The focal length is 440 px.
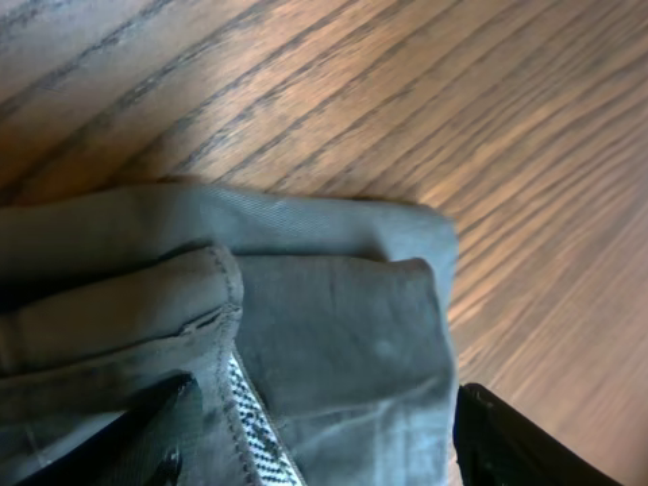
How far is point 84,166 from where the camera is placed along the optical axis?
8.5 centimetres

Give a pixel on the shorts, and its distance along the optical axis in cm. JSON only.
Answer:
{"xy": [343, 324], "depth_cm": 11.6}

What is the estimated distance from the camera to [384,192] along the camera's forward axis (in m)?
0.12

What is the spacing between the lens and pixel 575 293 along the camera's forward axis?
191mm

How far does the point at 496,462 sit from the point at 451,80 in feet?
0.32

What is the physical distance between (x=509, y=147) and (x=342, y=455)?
0.11 metres

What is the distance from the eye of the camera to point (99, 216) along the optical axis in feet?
0.27

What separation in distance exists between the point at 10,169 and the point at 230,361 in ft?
0.19

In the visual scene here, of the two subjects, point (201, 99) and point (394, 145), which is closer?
point (201, 99)

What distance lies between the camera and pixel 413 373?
128 millimetres

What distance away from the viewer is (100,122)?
0.09 metres

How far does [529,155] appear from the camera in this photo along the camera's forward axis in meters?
0.15

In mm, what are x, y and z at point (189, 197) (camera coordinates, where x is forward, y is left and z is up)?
(91, 28, 9)

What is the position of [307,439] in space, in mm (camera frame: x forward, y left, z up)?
(119, 5, -54)

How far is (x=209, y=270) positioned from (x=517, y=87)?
11.3cm

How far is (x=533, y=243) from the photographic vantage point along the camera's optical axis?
0.541ft

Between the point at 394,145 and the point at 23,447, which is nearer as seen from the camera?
the point at 23,447

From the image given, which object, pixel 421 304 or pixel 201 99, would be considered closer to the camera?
pixel 201 99
